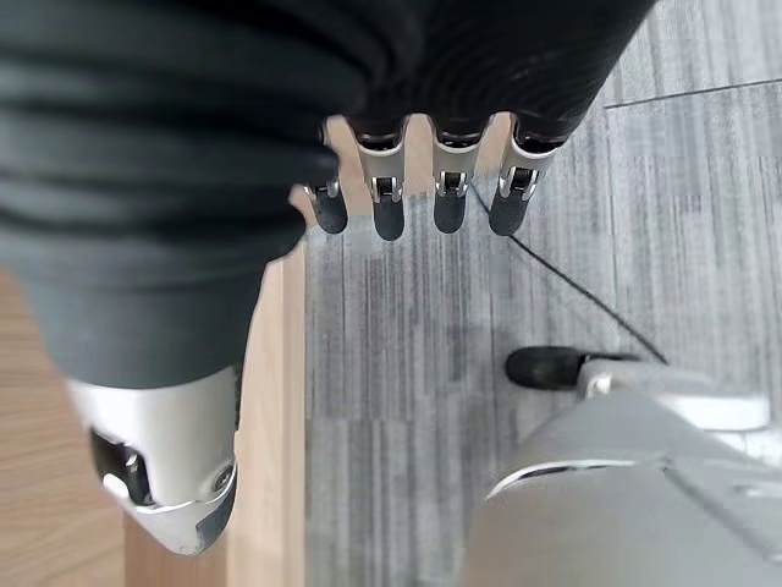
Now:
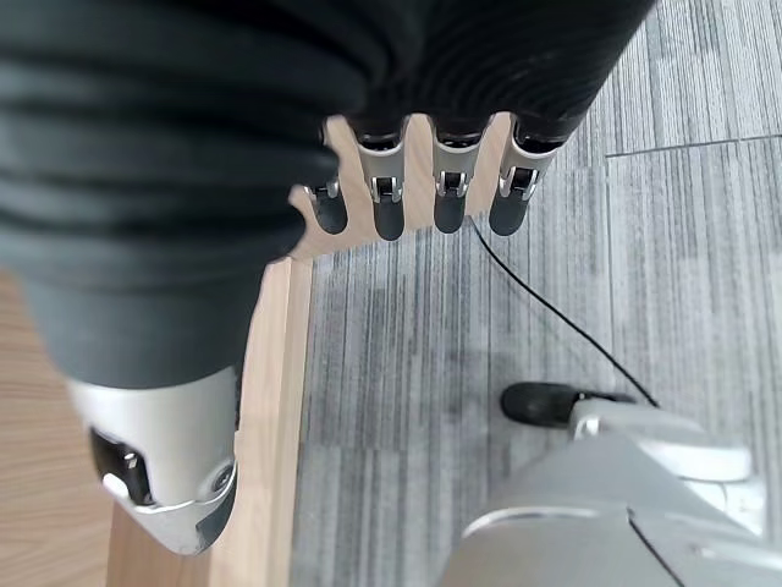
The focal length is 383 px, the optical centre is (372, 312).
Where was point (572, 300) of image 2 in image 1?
[574, 261]
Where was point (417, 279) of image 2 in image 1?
[414, 247]
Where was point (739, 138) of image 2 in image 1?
[742, 84]
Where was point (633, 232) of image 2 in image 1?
[635, 188]
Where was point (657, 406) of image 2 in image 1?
[666, 362]
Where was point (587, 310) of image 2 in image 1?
[589, 270]
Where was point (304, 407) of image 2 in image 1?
[308, 383]
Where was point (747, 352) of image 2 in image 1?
[751, 305]
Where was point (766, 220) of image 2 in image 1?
[771, 169]
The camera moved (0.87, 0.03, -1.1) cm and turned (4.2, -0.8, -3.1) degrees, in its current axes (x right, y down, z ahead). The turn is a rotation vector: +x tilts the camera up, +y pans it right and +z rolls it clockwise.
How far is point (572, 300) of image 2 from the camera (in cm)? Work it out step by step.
Same point in image 1: (574, 261)
Lens distortion: small
Corrected for the turn = (574, 261) rotated by (-4.2, 0.8, 3.1) degrees = (581, 300)
Disparity in x = 581 - 572 = 9 px, too small to triangulate
Estimated depth ≈ 57.2 cm
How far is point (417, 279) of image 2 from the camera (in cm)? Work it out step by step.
Same point in image 1: (414, 247)
Lens distortion: small
Corrected for the turn = (414, 247) rotated by (-4.2, 0.8, 3.1) degrees = (422, 278)
Disparity in x = 422 - 417 = 5 px, too small to triangulate
Estimated depth ≈ 66.7 cm
